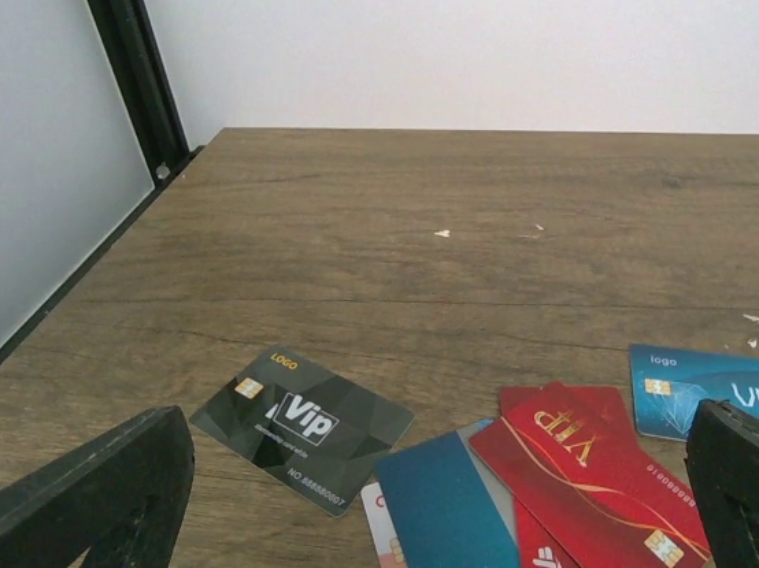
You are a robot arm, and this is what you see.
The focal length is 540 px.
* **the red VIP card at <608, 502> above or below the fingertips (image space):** below
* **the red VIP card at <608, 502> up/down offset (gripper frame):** down: 10 centimetres
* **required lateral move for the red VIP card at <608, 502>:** right
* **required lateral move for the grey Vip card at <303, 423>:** left
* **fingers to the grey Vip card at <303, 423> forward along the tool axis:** 11 centimetres
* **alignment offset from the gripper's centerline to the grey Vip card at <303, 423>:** left: 6 centimetres, then down: 10 centimetres
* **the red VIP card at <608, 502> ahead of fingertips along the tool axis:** 7 centimetres
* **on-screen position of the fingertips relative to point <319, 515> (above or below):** above
